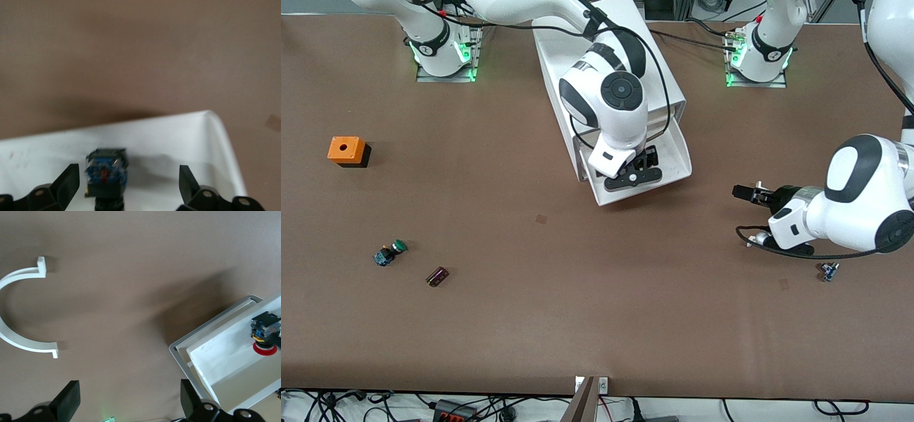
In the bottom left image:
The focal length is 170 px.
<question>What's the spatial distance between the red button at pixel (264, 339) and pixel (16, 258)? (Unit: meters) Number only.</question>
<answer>0.454</answer>
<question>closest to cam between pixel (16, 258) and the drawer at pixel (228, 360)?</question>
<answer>pixel (16, 258)</answer>
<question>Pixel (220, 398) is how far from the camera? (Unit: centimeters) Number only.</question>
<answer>34.6</answer>
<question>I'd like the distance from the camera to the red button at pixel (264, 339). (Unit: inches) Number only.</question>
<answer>12.9</answer>
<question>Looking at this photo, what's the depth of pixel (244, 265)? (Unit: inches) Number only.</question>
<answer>16.3</answer>
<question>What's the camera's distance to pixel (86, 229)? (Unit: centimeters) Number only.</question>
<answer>26.7</answer>
